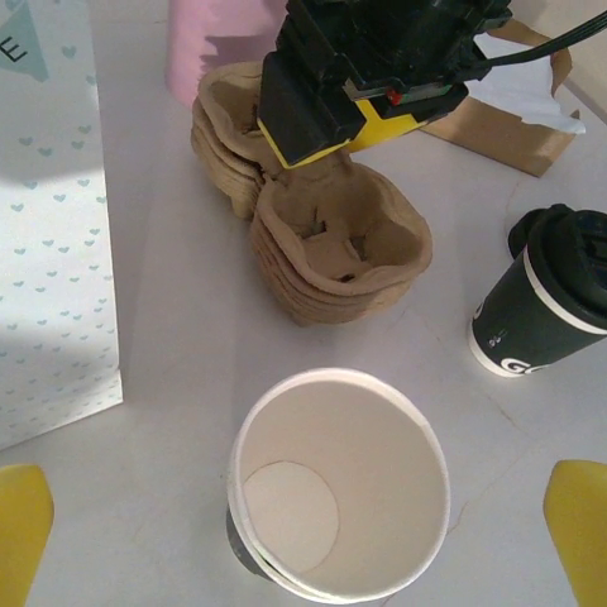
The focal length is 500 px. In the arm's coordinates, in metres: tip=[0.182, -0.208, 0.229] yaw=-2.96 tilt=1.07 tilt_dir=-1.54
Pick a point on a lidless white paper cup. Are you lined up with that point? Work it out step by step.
Lidless white paper cup: pixel (339, 487)
Spot straight below the gripper: (193, 588)
Gap right in the picture ≈ 0.074 m
Gap up in the picture ≈ 0.049 m
Picture right, in the arm's axes = (cos(yaw), sin(yaw)) = (cos(-2.96), sin(-2.96)) = (-0.984, -0.181)
Picture up, in the arm's axes = (-sin(yaw), cos(yaw)) = (0.181, -0.984)
Move = gap right × picture right + gap up × picture up = 0.074 × (-0.984, -0.181) + 0.049 × (0.181, -0.984) = (-0.064, -0.062) m
New position = tip + move = (0.182, -0.208) + (-0.064, -0.062) = (0.118, -0.270) m
Distance to move = √((-0.064)² + (-0.062)²) = 0.089 m
Lined up (within 0.02 m)? 0.089 ≥ 0.02, so no
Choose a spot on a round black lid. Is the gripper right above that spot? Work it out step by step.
Round black lid: pixel (589, 259)
Spot straight below the gripper: (193, 588)
Gap right in the picture ≈ 0.206 m
Gap up in the picture ≈ 0.164 m
Picture right, in the arm's axes = (cos(yaw), sin(yaw)) = (cos(-2.96), sin(-2.96)) = (-0.984, -0.181)
Picture up, in the arm's axes = (-sin(yaw), cos(yaw)) = (0.181, -0.984)
Move = gap right × picture right + gap up × picture up = 0.206 × (-0.984, -0.181) + 0.164 × (0.181, -0.984) = (-0.173, -0.199) m
New position = tip + move = (0.182, -0.208) + (-0.173, -0.199) = (0.009, -0.407) m
Distance to move = √((-0.173)² + (-0.199)²) = 0.264 m
Lined up (within 0.02 m)? 0.264 ≥ 0.02, so no
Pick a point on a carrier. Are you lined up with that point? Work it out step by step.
Carrier: pixel (326, 240)
Spot straight below the gripper: (193, 588)
Gap right in the picture ≈ 0.072 m
Gap up in the picture ≈ 0.227 m
Picture right, in the arm's axes = (cos(yaw), sin(yaw)) = (cos(-2.96), sin(-2.96)) = (-0.984, -0.181)
Picture up, in the arm's axes = (-sin(yaw), cos(yaw)) = (0.181, -0.984)
Move = gap right × picture right + gap up × picture up = 0.072 × (-0.984, -0.181) + 0.227 × (0.181, -0.984) = (-0.030, -0.236) m
New position = tip + move = (0.182, -0.208) + (-0.030, -0.236) = (0.152, -0.444) m
Distance to move = √((-0.030)² + (-0.236)²) = 0.238 m
Lined up (within 0.02 m)? 0.238 ≥ 0.02, so no
